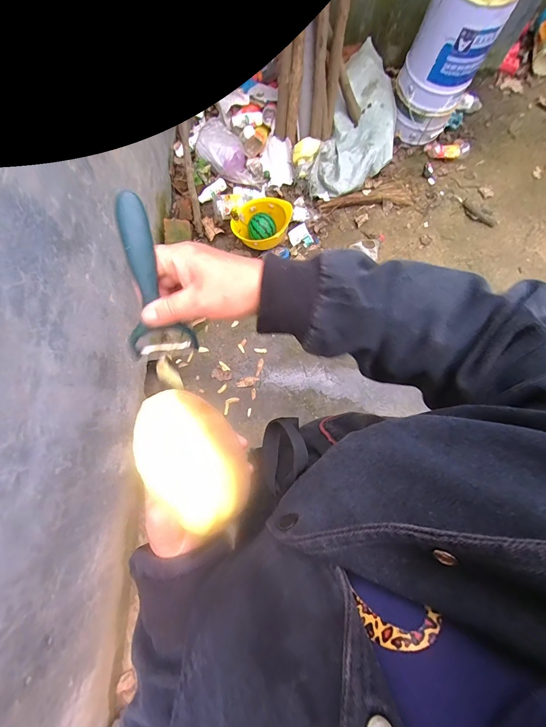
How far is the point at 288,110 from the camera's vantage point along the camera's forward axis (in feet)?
4.33

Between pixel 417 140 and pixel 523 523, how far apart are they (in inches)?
76.38

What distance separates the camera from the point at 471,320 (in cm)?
23.9

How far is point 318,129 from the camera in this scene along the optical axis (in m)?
1.39

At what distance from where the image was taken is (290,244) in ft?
4.65

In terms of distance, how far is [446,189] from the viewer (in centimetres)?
152.2

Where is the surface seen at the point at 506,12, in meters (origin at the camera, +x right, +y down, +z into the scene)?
(0.870, -1.313, 1.157)

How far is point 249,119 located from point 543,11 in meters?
1.80

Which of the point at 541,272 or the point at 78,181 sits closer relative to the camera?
the point at 78,181

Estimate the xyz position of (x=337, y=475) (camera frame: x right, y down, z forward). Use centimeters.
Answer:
(4.8, 8.2, 22.7)

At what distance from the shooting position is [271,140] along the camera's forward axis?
56.36 inches

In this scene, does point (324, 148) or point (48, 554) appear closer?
point (48, 554)

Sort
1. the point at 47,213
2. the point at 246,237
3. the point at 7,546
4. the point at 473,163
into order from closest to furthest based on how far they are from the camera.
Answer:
the point at 7,546
the point at 47,213
the point at 246,237
the point at 473,163

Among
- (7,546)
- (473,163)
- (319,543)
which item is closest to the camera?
(319,543)

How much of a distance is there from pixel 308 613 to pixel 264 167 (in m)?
1.70

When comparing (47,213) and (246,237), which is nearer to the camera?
(47,213)

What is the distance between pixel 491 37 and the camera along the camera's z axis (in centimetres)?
115.0

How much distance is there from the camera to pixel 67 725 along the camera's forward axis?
2.663 ft

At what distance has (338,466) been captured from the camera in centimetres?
23.3

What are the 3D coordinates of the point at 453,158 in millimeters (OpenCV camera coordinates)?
(900, -1020, 1543)

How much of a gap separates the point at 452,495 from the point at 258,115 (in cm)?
169.2

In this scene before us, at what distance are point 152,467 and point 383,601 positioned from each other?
158 mm

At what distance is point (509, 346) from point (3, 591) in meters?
0.87
